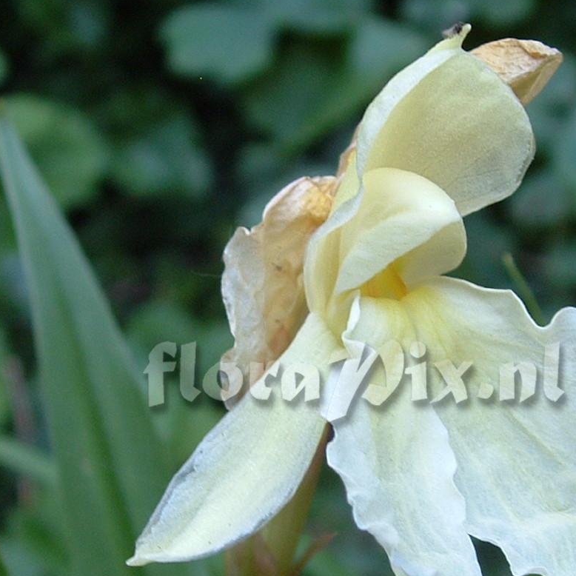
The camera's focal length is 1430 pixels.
i need the depth for the papery brown spent flower at (272, 274)
Answer:
approximately 18.0 centimetres
